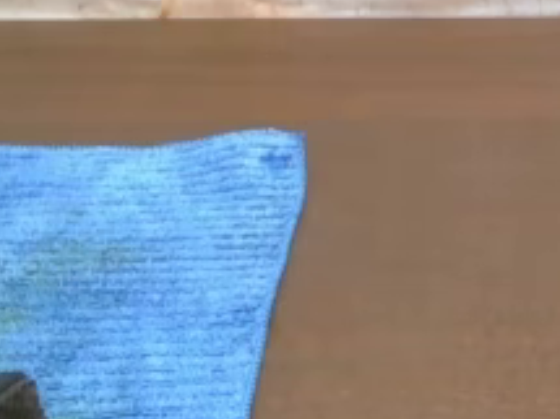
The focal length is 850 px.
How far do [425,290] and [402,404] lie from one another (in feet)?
0.20

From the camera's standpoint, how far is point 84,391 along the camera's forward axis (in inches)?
13.38

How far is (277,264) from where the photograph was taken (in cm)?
38.8

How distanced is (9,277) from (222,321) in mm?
101

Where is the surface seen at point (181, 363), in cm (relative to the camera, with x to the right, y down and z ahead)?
(-3.6, 5.8, 34.5)

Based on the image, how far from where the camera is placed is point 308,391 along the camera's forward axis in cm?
33.1

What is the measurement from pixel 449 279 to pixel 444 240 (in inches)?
1.08

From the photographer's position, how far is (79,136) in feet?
1.63

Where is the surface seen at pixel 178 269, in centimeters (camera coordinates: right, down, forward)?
(-4.2, 2.5, 39.1)

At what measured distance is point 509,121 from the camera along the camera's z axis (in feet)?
1.55

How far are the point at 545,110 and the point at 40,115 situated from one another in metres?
0.29

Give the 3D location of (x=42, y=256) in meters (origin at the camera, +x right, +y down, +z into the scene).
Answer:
(-0.103, 0.019, 0.408)

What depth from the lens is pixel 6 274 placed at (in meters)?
0.40

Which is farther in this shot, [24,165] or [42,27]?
[42,27]

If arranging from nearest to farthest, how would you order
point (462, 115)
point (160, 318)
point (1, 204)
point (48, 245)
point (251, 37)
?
1. point (160, 318)
2. point (48, 245)
3. point (1, 204)
4. point (462, 115)
5. point (251, 37)

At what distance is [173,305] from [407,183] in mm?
134

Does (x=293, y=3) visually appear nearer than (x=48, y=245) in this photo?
No

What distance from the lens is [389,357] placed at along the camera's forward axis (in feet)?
1.11

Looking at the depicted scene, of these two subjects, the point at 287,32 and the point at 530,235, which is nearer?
the point at 530,235

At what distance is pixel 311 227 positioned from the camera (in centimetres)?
41.1

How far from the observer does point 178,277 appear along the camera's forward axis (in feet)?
1.27

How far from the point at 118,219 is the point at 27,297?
58 millimetres

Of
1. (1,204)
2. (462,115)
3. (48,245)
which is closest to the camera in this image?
(48,245)
